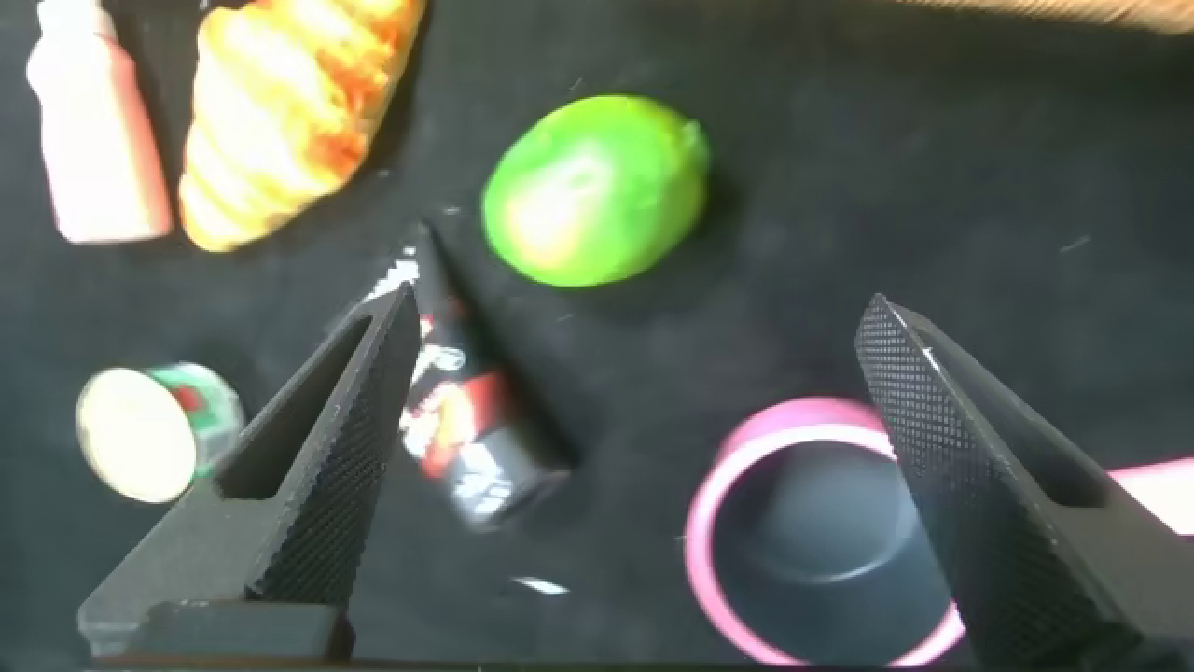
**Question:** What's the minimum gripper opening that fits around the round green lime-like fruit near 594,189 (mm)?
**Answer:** 75 mm

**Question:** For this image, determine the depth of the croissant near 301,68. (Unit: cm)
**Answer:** It's roughly 23.4 cm from the lens.

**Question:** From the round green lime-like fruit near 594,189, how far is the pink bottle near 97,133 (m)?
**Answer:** About 0.258 m, straight-line.

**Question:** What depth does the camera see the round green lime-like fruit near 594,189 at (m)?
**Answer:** 0.189 m.

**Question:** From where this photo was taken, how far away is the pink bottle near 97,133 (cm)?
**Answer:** Its depth is about 28.4 cm.

